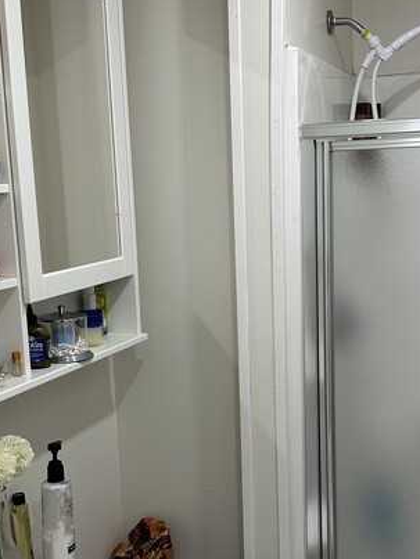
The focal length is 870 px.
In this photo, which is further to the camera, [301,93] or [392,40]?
[392,40]

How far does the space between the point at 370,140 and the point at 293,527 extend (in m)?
1.00

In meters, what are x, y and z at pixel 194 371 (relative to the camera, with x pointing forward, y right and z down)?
(2.31, -0.04, 0.25)

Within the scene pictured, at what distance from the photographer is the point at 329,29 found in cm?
241

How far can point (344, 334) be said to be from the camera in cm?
222

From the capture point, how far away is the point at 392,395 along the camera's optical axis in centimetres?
219

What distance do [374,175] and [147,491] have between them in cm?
106

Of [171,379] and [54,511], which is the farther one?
[171,379]

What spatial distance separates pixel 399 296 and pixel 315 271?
22 cm

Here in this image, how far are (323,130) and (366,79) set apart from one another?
651mm

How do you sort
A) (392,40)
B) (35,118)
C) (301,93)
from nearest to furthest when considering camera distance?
(35,118), (301,93), (392,40)

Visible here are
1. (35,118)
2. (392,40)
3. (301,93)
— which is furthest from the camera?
(392,40)

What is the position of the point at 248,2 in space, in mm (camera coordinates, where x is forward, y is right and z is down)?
(2099, 94, -652)

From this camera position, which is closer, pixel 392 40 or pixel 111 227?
pixel 111 227

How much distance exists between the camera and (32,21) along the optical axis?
1772 mm

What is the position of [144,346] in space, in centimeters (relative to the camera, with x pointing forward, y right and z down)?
(235, -17, 18)

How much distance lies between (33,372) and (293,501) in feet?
2.60

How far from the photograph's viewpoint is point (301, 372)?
85.2 inches

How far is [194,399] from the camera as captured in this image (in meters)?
2.32

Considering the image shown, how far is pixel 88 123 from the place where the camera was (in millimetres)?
1981

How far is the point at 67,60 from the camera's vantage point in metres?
1.90

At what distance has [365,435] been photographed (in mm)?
2223

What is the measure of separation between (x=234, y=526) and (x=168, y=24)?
1.32 metres
